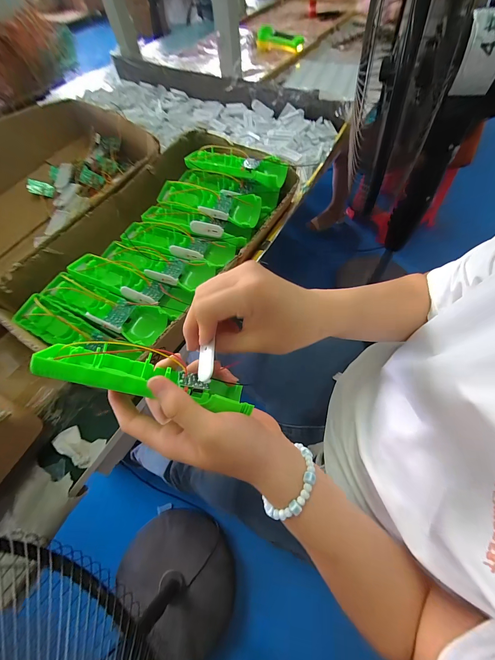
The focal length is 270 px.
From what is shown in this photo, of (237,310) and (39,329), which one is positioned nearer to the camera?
(237,310)

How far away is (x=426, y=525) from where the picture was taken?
256 mm

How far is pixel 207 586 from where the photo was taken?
30.19 inches

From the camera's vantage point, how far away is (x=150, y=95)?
28.34 inches

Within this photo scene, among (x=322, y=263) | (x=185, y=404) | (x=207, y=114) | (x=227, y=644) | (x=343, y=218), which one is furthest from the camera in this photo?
(x=343, y=218)

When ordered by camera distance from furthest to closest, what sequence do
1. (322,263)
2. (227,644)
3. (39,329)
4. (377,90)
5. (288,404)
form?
(322,263) > (227,644) > (377,90) > (288,404) > (39,329)

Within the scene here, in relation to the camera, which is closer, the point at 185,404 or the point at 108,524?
the point at 185,404

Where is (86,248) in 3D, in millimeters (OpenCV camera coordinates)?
(-246, -126, 408)

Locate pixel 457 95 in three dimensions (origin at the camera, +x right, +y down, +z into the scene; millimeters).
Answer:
(305, -340, 375)

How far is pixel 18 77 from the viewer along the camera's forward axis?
70.5cm

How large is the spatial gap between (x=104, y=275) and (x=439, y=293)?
1.371 ft

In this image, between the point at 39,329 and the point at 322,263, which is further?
the point at 322,263

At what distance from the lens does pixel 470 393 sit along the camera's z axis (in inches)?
7.67

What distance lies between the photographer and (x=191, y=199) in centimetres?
41.2

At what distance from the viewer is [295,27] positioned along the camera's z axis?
1035 millimetres

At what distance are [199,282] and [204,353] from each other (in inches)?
7.74

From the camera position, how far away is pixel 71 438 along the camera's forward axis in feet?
1.05

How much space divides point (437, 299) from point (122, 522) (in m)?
0.90

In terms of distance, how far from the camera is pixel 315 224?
60.10 inches

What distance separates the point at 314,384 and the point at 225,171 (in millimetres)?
380

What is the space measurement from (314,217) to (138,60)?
40.94 inches

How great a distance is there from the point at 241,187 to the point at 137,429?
0.38 metres

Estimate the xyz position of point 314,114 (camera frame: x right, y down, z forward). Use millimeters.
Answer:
(153, -489, 590)
